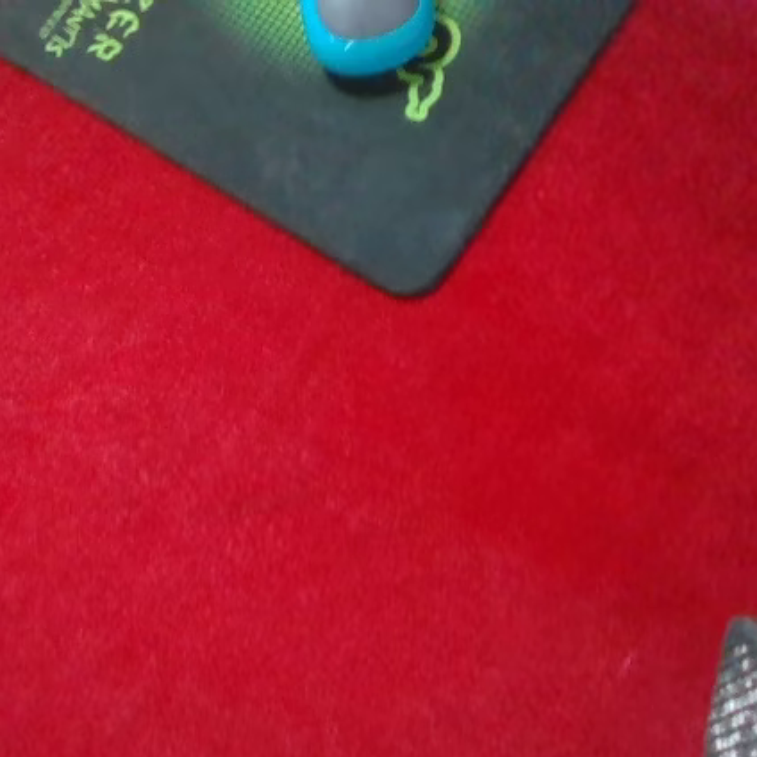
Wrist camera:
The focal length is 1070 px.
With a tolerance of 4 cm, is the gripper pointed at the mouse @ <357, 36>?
no

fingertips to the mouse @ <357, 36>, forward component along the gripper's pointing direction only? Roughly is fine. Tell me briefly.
It's 39 cm.

